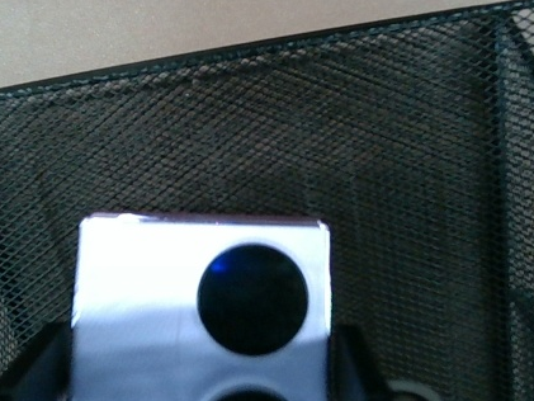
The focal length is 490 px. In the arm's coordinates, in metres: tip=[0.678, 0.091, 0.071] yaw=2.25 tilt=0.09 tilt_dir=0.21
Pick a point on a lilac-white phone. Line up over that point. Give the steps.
Lilac-white phone: at (202, 331)
Going straight down, the gripper lands at: (206, 340)
Error right in the image ~ 0.001 m
Error up in the image ~ 0.016 m
Image right, in the arm's axes = (cos(yaw), sin(yaw)) = (cos(2.25), sin(2.25)) = (-0.628, 0.778)
Image up, in the arm's axes = (-sin(yaw), cos(yaw)) = (-0.778, -0.628)
Move = error right * image right + error up * image up = 0.001 * (-0.628, 0.778) + 0.016 * (-0.778, -0.628) = (-0.013, -0.009) m
New position = tip + move = (0.678, 0.091) + (-0.013, -0.009) = (0.665, 0.082) m
Distance to move = sqrt((-0.013)**2 + (-0.009)**2) = 0.016 m
Lined up before moving (within 0.02 m)? 0.016 < 0.02, so yes
